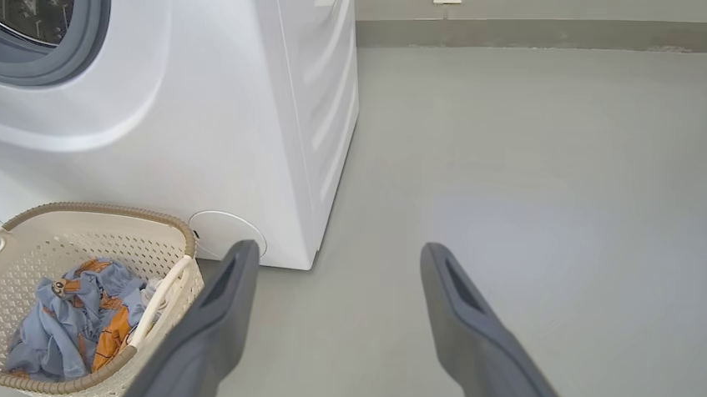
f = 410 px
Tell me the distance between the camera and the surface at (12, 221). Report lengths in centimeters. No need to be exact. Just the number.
49
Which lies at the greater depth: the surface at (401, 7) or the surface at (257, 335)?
surface at (401, 7)
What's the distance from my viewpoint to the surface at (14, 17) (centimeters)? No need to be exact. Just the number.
47
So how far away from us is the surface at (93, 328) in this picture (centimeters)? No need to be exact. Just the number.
48
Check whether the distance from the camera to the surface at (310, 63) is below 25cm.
no
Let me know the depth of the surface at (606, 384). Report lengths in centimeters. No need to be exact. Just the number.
46
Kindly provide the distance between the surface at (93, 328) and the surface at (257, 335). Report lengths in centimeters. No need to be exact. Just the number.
20
